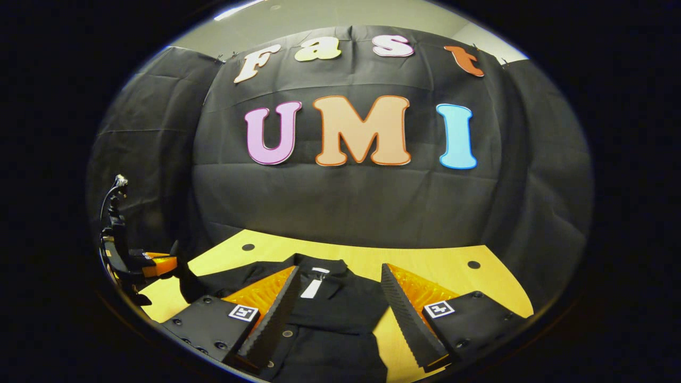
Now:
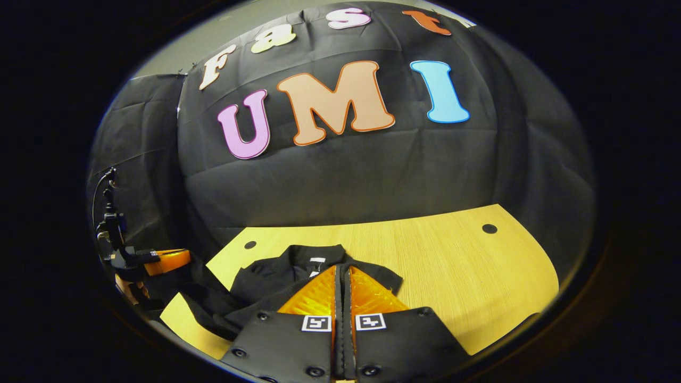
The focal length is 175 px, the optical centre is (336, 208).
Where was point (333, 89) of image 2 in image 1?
[363, 119]
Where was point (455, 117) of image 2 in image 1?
[463, 164]
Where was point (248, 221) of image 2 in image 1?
[248, 223]
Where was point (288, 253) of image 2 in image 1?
[292, 260]
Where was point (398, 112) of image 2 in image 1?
[415, 152]
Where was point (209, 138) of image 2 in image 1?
[230, 133]
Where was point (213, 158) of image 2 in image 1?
[229, 154]
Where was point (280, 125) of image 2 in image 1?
[305, 141]
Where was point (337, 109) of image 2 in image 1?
[362, 139]
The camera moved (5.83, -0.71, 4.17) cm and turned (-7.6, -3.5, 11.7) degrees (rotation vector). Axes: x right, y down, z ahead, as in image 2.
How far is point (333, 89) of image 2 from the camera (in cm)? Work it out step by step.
Same point in image 1: (363, 119)
Lens distortion: too large to triangulate
Depth ≈ 45.0 cm
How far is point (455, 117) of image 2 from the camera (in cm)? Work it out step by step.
Same point in image 1: (463, 164)
Lens distortion: too large to triangulate
Depth ≈ 41.1 cm
